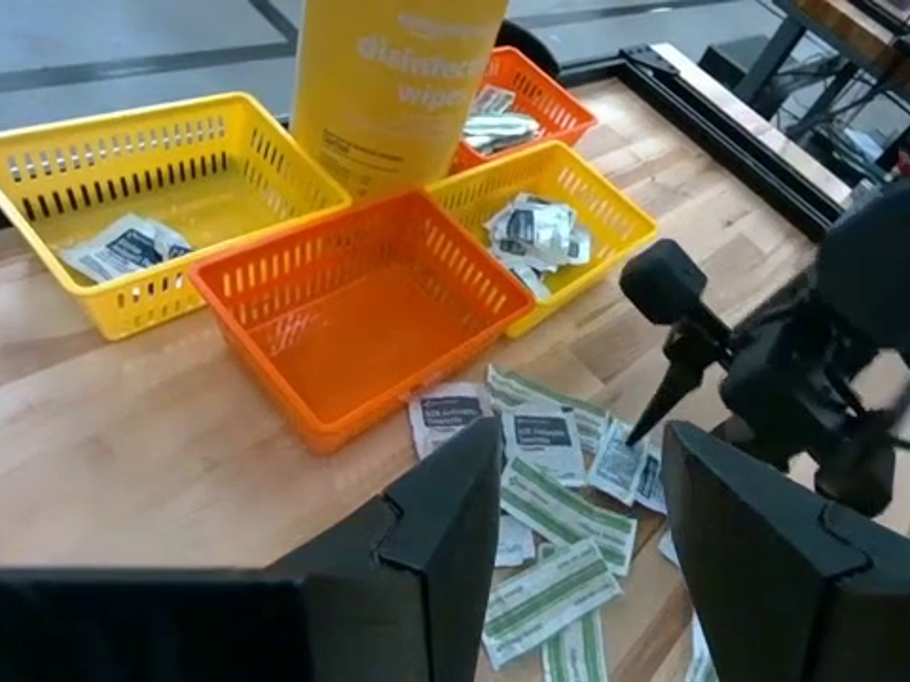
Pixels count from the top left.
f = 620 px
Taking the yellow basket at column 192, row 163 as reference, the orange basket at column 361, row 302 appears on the right side in the photo.
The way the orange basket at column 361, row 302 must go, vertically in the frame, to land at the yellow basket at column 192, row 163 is up.
